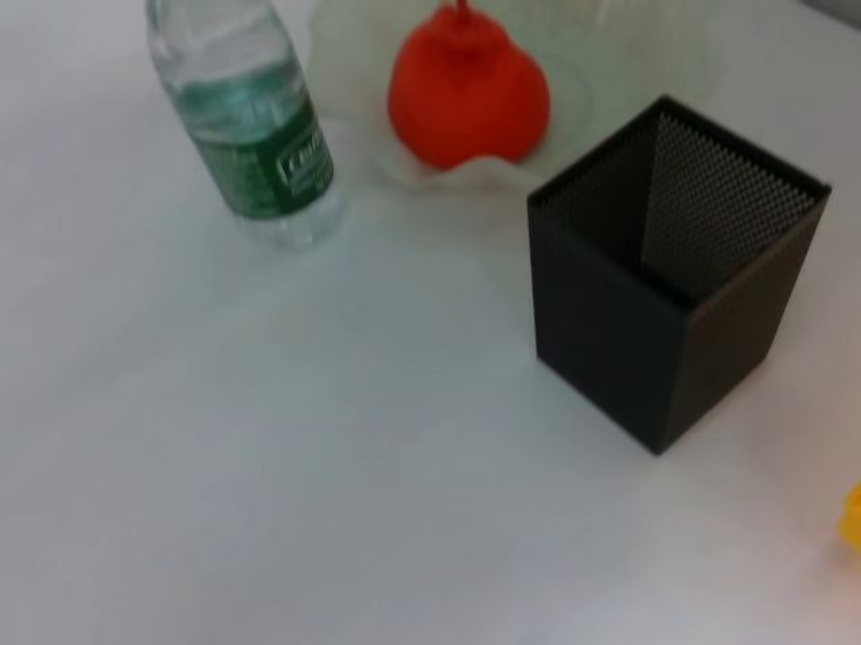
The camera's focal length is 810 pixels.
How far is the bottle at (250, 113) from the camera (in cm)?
36.4
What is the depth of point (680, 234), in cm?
34.2
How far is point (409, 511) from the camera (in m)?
0.34
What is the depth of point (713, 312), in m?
0.26
